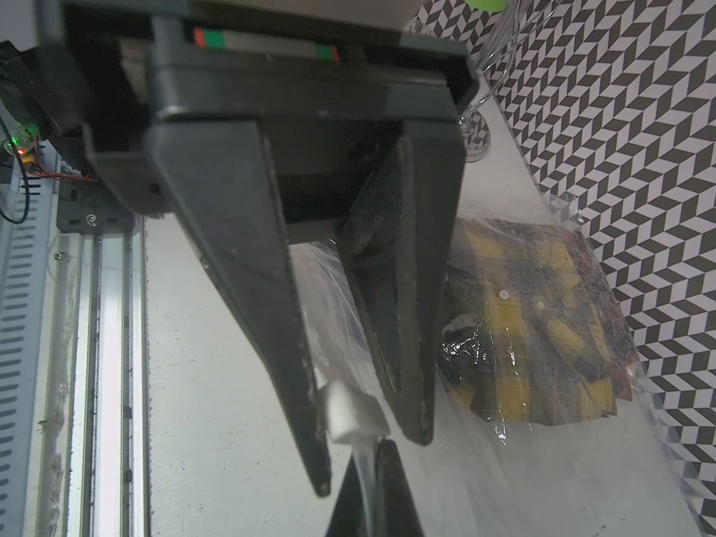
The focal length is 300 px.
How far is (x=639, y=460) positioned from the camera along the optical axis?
19.58 inches

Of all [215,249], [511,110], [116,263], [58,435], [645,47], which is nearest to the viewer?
[215,249]

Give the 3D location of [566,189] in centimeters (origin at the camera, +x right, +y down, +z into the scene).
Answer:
(40.5, -14.5, 62.4)

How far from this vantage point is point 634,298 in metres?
0.538

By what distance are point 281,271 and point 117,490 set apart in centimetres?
35.1

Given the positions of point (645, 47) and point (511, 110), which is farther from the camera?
point (511, 110)

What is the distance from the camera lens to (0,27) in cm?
22.6

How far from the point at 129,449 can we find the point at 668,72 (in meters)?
0.833

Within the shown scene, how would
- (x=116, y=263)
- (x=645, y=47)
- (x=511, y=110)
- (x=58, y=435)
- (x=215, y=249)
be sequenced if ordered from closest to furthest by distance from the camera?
(x=215, y=249), (x=58, y=435), (x=116, y=263), (x=645, y=47), (x=511, y=110)

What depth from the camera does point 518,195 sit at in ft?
2.162

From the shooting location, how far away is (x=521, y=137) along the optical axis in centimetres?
70.6

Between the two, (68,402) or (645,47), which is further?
(645,47)

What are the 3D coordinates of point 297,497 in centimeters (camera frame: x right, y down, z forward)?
(-6.6, 23.0, 31.6)

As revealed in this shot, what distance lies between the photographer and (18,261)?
11.65 inches

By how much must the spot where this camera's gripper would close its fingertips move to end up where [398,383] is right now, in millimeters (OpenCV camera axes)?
(15, -19, 1)

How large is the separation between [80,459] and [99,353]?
9.1 centimetres

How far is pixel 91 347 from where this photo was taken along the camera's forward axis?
0.967 feet

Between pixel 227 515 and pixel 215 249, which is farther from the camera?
pixel 227 515

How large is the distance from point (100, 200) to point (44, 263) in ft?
0.281

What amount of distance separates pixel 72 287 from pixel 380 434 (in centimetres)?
39.3

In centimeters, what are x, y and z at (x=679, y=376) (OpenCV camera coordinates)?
(48.0, 15.1, 48.6)

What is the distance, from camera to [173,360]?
1.044 feet

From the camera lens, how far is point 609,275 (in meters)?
0.569

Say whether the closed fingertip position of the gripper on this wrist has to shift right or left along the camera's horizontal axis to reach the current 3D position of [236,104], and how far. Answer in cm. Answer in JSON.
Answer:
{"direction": "left", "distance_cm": 2.1}

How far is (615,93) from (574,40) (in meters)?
0.133

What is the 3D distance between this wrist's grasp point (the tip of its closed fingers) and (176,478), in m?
0.297

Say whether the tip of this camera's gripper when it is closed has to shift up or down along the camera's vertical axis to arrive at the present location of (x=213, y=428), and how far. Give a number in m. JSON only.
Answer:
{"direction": "down", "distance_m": 0.109}
